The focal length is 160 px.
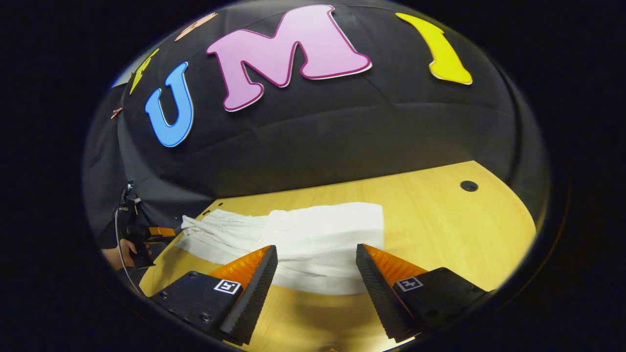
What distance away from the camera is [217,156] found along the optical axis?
482 mm

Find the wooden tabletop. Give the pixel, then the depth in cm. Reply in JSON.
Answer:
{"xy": [440, 220], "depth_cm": 22.9}

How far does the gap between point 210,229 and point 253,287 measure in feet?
1.45

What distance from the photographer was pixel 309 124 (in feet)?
1.20

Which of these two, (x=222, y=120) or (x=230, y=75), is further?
(x=222, y=120)

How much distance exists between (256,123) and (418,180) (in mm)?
487

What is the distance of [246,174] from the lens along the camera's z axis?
1.719ft

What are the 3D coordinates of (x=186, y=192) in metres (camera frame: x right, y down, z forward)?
(-0.696, 0.079, 0.644)

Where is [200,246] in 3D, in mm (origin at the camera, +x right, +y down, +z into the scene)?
(-343, 227, 338)

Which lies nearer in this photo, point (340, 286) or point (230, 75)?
point (340, 286)

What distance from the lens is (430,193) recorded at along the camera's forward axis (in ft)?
1.02

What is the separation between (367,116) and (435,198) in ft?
0.91

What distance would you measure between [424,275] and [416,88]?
0.42 m

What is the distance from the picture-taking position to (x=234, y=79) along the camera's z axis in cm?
28.7

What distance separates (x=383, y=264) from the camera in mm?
98

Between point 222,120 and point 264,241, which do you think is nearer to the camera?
point 264,241

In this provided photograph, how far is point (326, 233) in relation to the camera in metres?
0.28

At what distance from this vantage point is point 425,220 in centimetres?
24.8
